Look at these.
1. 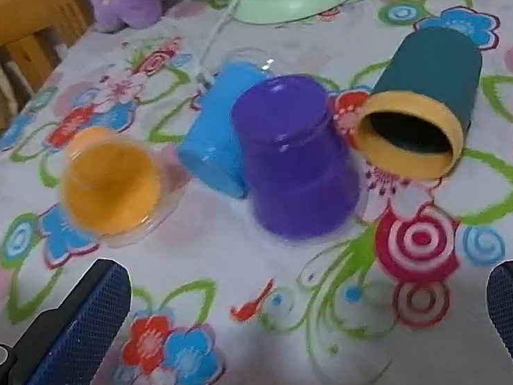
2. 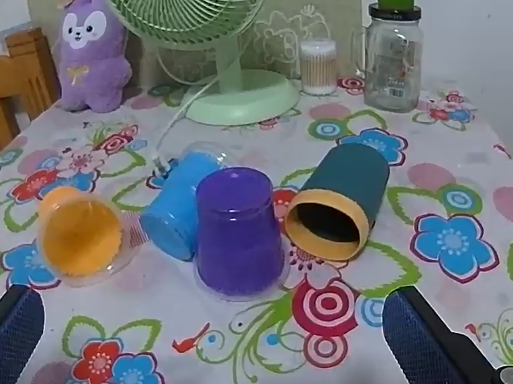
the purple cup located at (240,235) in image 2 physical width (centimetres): 6
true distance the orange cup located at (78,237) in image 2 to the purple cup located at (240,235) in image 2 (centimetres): 16
